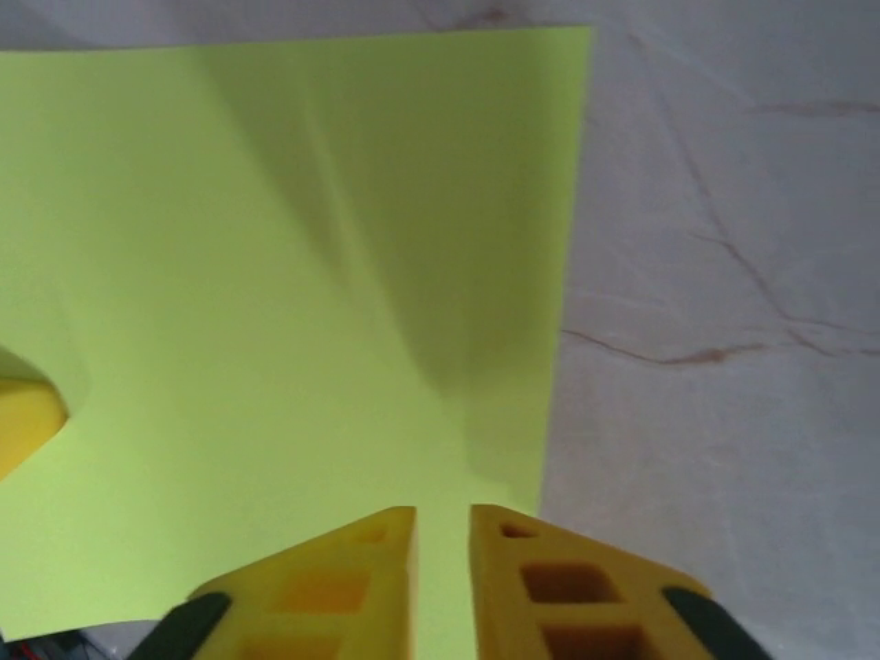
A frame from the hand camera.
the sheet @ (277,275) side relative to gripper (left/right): Left
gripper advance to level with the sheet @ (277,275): 4 centimetres
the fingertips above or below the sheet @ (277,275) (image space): Below
